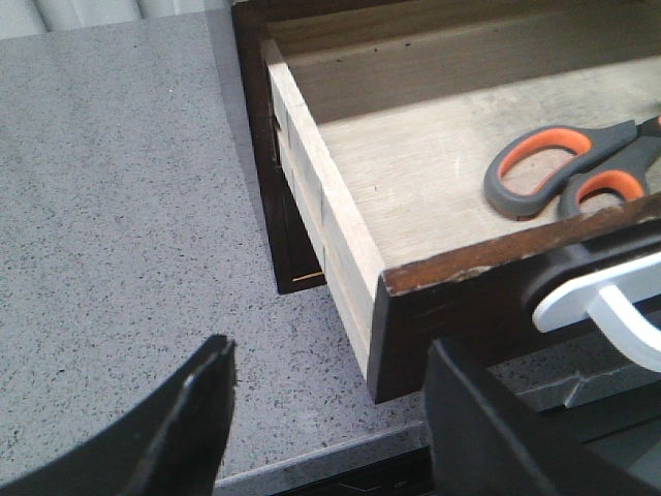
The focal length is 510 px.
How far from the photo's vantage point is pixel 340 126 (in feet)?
0.95

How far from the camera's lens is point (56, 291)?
0.38 metres

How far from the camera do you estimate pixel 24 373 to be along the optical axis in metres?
0.34

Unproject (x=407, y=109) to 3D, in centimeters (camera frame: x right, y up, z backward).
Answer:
(4.5, 7.1, -30.4)

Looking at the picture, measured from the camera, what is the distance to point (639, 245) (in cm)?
16.6

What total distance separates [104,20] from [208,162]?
0.35 metres

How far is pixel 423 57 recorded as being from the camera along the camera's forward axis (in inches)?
12.76

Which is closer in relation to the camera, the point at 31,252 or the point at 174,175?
the point at 31,252

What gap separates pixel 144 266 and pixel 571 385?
1.023 feet

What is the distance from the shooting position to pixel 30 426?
1.017ft

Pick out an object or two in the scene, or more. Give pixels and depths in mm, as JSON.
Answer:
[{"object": "white handle", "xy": [599, 301], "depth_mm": 169}, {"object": "pulled-out drawer", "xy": [341, 231], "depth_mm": 177}, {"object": "speckled grey tabletop", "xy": [124, 238], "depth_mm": 416}, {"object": "scissors", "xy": [574, 174], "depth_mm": 264}]

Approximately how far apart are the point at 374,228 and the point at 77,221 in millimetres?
294

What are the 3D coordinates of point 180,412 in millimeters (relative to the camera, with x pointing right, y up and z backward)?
(-23, -28, -78)

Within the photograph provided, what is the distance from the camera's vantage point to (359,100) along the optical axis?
0.980ft

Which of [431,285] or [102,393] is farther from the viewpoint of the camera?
[102,393]

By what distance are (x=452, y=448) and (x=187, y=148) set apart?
45.0cm

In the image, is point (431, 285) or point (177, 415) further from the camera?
point (431, 285)

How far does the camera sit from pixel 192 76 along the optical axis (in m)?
0.59
